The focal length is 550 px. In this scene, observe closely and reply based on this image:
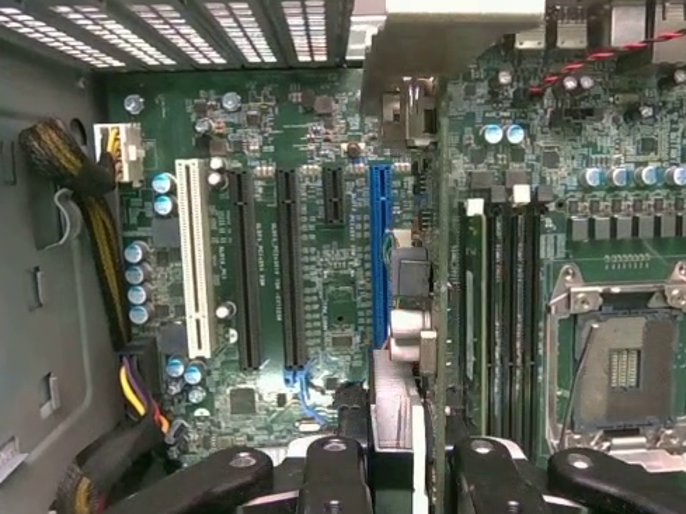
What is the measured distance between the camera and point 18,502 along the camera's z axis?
178 mm

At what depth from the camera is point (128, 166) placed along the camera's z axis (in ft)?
0.728

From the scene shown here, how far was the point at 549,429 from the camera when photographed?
0.862 ft

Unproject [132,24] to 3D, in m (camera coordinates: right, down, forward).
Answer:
(-0.062, -0.069, 0.163)

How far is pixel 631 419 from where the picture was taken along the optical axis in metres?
0.262

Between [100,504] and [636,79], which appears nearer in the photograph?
[100,504]

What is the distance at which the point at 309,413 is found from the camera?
0.258 m

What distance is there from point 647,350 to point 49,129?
265 mm

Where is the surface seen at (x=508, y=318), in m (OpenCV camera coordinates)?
(0.076, 0.028, 0.252)

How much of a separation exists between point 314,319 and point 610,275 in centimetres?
13.9

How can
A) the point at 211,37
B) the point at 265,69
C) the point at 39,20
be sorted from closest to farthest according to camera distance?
the point at 39,20 → the point at 211,37 → the point at 265,69

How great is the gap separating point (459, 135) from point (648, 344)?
13.4cm

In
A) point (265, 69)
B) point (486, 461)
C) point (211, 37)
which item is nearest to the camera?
point (486, 461)

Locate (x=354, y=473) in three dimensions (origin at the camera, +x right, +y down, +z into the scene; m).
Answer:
(0.002, 0.039, 0.100)

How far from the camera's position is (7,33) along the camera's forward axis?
6.45 inches

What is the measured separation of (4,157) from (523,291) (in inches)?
8.26

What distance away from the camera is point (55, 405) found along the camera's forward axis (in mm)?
200

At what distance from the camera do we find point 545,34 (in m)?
0.223

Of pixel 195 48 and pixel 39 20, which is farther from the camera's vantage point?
pixel 195 48

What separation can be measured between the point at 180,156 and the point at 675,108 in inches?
8.82

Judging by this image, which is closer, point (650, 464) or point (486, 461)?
point (486, 461)

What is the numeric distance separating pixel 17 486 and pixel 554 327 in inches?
8.63

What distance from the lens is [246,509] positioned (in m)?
0.099
